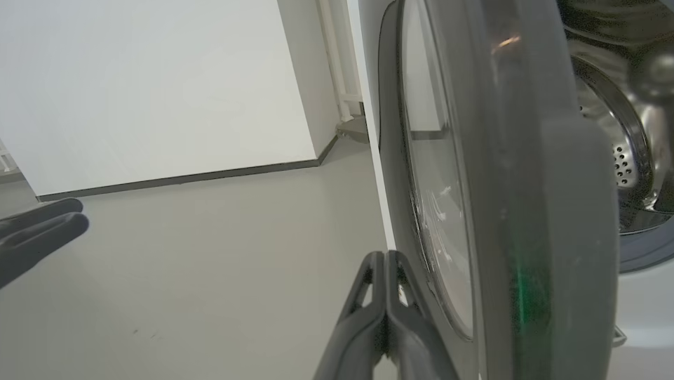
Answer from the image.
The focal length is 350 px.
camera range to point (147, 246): 5 ft
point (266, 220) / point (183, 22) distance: 3 ft
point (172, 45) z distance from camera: 6 ft
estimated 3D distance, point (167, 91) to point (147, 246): 3 ft
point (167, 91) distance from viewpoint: 6 ft
